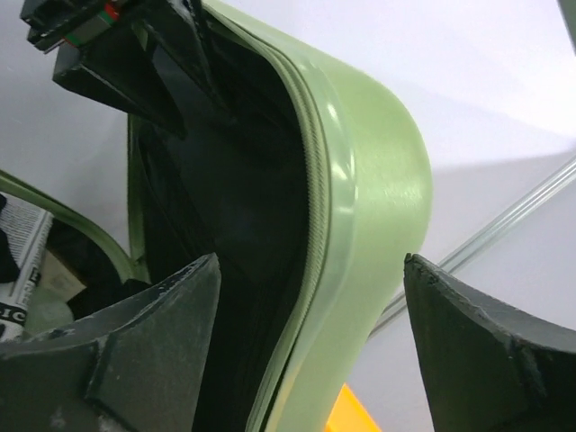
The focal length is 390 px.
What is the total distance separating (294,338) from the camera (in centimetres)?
18.4

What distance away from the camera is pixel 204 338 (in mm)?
129

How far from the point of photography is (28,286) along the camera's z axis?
39.7cm

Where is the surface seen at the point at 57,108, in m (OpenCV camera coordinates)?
(-0.345, -0.161, 0.604)

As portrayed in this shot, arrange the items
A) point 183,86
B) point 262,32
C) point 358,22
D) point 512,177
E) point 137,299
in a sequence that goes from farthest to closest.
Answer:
point 512,177 → point 358,22 → point 183,86 → point 262,32 → point 137,299

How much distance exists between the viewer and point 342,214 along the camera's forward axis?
165 mm

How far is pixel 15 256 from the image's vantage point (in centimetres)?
41.1

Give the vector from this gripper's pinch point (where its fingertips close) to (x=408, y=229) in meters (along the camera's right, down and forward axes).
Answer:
(0.056, -0.010, 0.055)

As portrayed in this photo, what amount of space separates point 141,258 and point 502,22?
0.716 meters

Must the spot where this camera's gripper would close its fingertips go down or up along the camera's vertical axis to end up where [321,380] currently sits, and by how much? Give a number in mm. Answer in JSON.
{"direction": "down", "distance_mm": 82}

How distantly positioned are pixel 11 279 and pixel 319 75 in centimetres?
37.3

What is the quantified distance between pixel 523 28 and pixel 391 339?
652mm

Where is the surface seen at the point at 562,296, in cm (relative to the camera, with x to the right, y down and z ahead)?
(47.9, 14.1, 64.1)

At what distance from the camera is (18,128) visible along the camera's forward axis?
0.605 m

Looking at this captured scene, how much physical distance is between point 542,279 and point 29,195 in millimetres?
815

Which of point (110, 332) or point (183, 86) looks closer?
point (110, 332)

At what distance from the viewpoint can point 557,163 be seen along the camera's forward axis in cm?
80.6

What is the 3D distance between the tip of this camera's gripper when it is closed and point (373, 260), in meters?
0.054

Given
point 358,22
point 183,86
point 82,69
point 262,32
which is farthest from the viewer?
point 358,22

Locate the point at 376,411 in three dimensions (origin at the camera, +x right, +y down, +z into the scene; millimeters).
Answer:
(168, 370, 720)

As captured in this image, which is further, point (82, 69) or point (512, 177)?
point (512, 177)

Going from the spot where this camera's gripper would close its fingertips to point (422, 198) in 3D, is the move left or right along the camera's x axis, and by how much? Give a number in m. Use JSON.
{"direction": "right", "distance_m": 0.066}

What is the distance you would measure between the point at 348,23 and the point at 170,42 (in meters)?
0.491

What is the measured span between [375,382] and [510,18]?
28.57 inches

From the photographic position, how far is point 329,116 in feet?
0.535

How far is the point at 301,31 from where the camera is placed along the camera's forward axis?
611mm

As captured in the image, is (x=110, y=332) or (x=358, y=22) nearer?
(x=110, y=332)
